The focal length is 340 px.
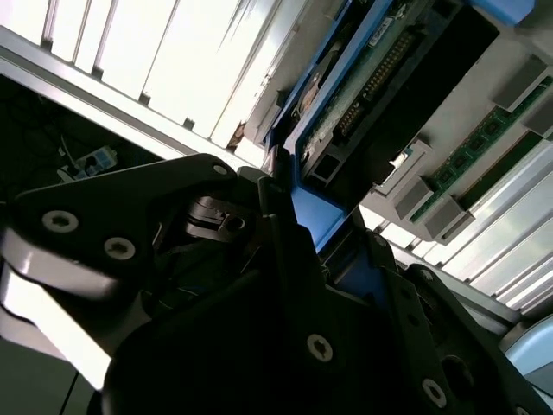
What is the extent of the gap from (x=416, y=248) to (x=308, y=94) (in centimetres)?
21.5

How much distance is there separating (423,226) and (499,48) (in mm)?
149

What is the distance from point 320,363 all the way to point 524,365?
0.427 m

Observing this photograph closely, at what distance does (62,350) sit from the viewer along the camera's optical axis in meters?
0.067

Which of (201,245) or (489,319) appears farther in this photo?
(489,319)

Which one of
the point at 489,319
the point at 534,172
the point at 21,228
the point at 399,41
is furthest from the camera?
the point at 489,319

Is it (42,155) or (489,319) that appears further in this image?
(42,155)

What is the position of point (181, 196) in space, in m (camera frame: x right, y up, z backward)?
(-0.026, 0.002, -0.094)

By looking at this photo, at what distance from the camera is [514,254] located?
33.5 cm

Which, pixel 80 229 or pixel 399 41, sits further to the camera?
pixel 399 41

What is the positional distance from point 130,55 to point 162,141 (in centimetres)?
6.9

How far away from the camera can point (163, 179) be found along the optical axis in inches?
3.70

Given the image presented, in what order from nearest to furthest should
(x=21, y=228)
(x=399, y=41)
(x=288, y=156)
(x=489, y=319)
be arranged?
1. (x=21, y=228)
2. (x=399, y=41)
3. (x=288, y=156)
4. (x=489, y=319)

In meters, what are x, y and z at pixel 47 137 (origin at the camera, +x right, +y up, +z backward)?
(-0.772, 0.229, -1.143)

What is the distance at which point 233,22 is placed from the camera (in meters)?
0.243

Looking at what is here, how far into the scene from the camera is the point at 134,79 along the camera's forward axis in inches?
10.46

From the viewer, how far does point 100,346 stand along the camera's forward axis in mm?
60

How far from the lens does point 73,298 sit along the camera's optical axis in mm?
65

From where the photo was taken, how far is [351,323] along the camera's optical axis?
8.4cm

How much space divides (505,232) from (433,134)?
0.135 m

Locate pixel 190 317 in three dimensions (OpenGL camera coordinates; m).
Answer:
(-0.017, -0.022, -0.067)

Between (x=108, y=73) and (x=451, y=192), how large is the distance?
11.76 inches

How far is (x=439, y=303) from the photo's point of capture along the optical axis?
0.110 m
